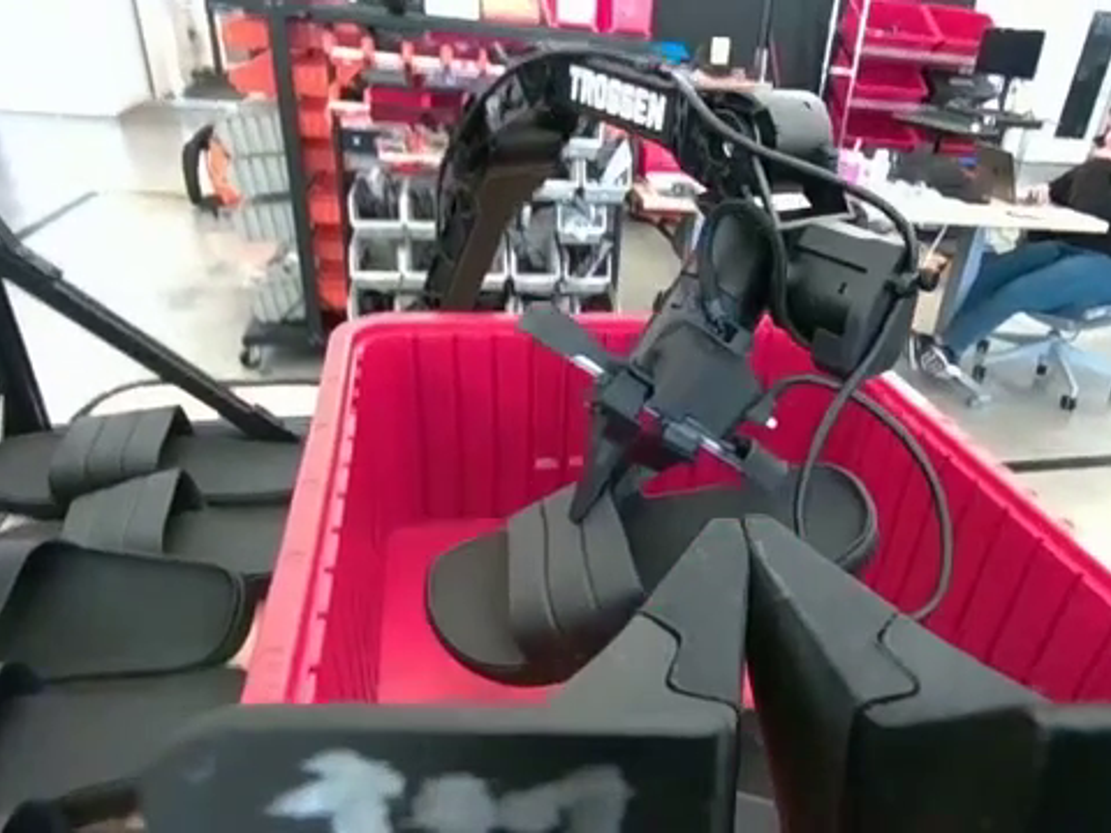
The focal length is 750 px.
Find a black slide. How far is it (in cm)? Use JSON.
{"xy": [77, 612], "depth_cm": 50.1}
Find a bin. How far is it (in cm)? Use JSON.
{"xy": [454, 415], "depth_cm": 64.5}
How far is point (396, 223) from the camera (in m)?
2.26
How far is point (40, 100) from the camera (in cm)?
499.9
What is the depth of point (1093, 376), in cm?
340.6
